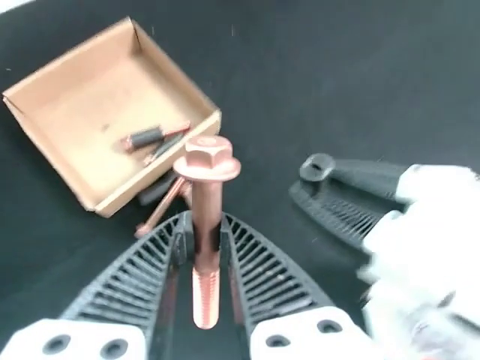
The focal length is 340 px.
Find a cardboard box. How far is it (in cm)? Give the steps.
Pixel: (52, 105)
Endpoints: (48, 161), (174, 62)
Size in pixels = sqrt((174 - 48)^2 + (161 - 62)^2) = 160 px
Actual size ≈ 16.8 cm
Distance from the camera = focal length * actual size / size in pixels = 340 * 16.8 / 160 = 35.7 cm
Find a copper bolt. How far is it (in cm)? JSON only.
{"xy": [206, 188], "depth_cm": 11.6}
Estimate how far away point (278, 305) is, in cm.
8.5
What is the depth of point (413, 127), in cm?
41.9
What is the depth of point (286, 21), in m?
0.46
